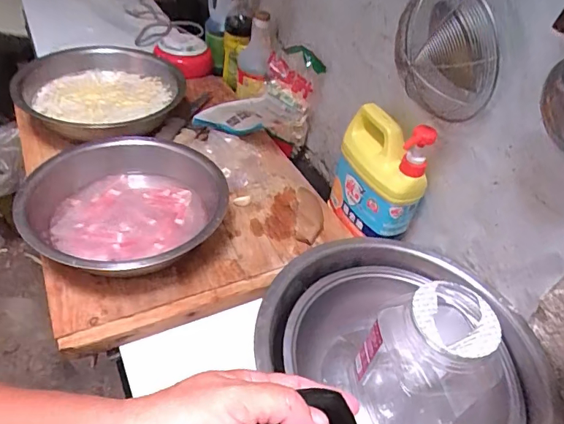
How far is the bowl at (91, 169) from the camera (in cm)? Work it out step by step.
Endpoints: (13, 206), (228, 206)
Actual span ≈ 29.6 cm
Span in pixels = 228 − 13 = 215 px
Focal length ≈ 450 px
Depth = focal length × actual span ÷ span in pixels = 450 × 29.6 ÷ 215 = 62.0 cm
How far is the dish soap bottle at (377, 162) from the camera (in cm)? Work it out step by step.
Endpoints: (383, 110), (355, 235)
Actual span ≈ 18.6 cm
Span in pixels = √((383 − 355)² + (235 − 110)²) = 128 px
Depth = focal length × actual span ÷ span in pixels = 450 × 18.6 ÷ 128 = 65.4 cm
